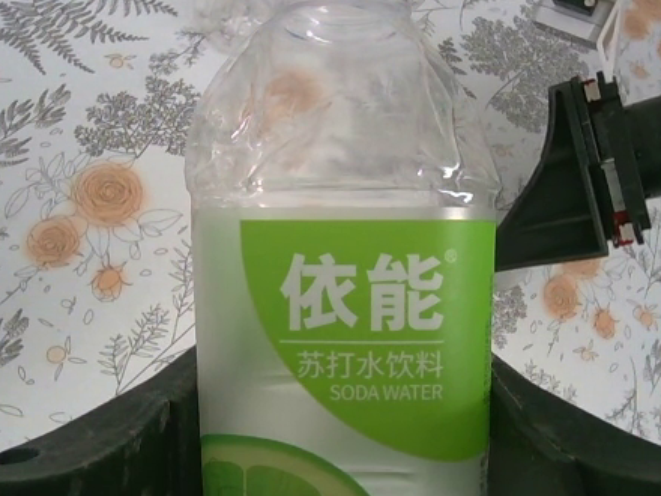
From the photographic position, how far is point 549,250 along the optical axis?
35.2 centimetres

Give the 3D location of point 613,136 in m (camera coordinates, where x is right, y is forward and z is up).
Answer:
(0.153, 0.316, 0.060)

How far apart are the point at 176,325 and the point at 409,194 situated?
0.270 m

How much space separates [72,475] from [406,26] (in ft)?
0.299

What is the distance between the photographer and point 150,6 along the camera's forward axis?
1.320 ft

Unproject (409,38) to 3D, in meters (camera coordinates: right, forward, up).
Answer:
(0.014, 0.109, 0.038)

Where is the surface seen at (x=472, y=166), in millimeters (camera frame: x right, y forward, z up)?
(24, 101, 14)

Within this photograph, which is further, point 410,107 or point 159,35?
point 159,35

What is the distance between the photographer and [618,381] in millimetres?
406

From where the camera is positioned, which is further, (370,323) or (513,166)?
(513,166)

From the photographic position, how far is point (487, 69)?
18.28 inches

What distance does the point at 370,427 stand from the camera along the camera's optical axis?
9.2 cm

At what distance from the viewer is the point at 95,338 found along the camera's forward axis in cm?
32.6

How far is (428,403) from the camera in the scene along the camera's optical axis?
0.093 metres

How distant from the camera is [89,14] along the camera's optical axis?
389mm

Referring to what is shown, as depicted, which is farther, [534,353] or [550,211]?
[534,353]

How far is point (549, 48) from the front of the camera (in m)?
0.489

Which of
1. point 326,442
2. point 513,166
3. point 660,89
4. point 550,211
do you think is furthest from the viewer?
point 660,89

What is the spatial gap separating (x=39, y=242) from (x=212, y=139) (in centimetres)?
27.2

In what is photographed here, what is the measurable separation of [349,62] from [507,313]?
32.7 cm

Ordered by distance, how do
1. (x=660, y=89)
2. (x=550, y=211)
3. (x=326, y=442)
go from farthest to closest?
(x=660, y=89) > (x=550, y=211) > (x=326, y=442)

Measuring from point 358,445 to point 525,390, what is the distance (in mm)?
31

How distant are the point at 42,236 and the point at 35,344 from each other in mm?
62
